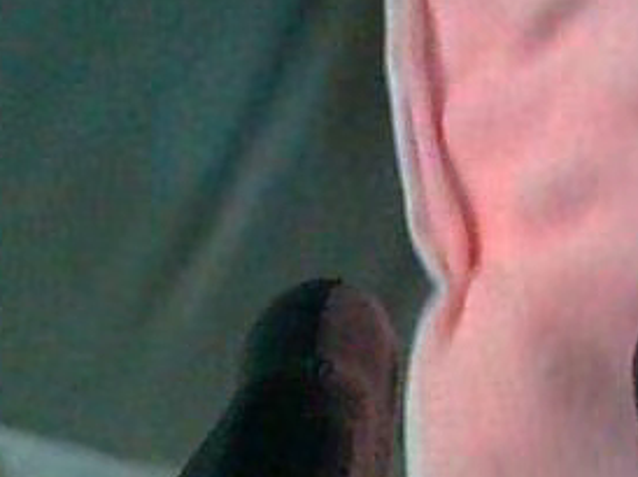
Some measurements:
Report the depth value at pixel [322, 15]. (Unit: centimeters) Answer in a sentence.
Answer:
I'd say 17.6 cm.
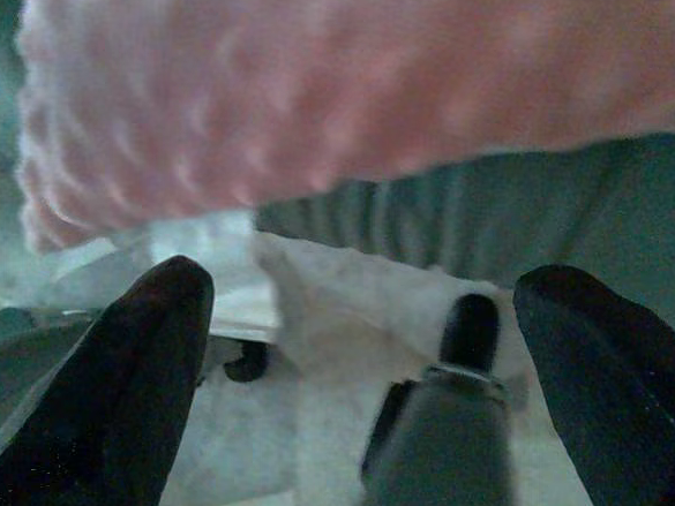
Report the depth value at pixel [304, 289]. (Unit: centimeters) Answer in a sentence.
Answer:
I'd say 67.6 cm.
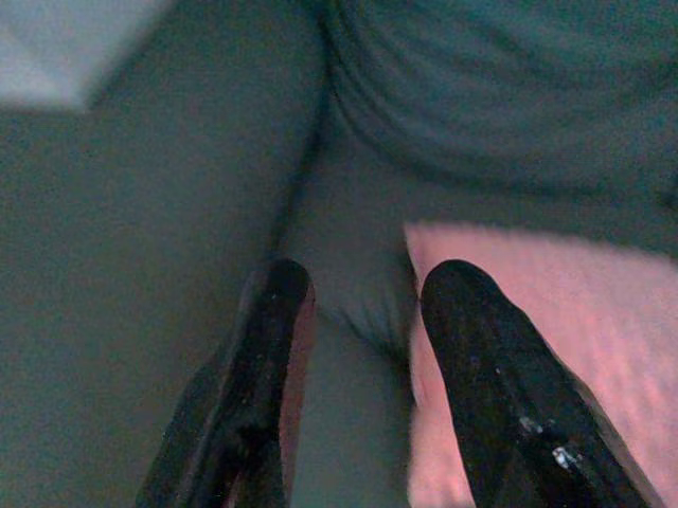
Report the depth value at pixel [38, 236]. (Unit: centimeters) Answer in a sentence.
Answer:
I'd say 24.6 cm.
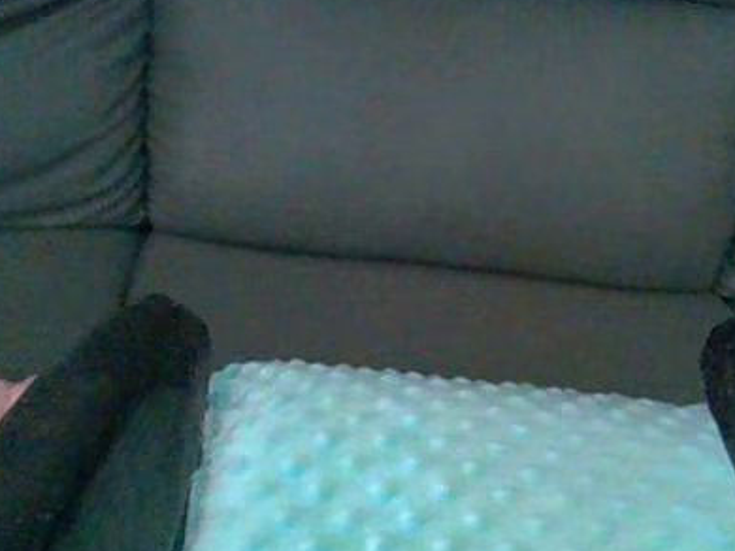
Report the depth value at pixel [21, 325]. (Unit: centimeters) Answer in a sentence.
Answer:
I'd say 50.9 cm.
